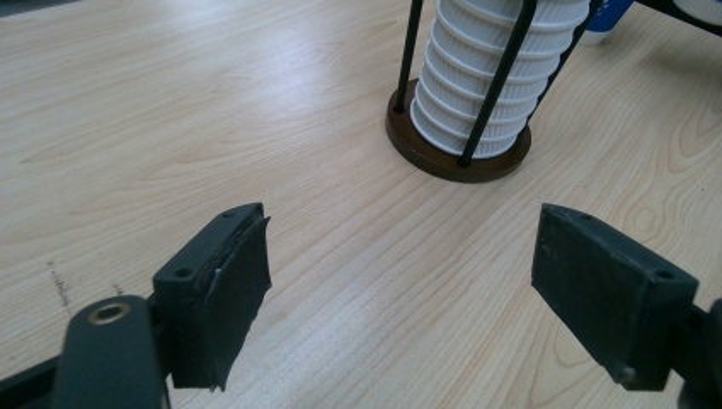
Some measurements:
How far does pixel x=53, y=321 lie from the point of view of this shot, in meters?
0.170 meters.
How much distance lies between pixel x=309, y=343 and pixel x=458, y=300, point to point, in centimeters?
8.1 centimeters.
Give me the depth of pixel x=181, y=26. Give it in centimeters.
32.9 centimeters.
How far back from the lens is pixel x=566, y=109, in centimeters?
31.3 centimeters.
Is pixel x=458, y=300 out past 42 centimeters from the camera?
No.
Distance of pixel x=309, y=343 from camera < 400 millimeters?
Yes.
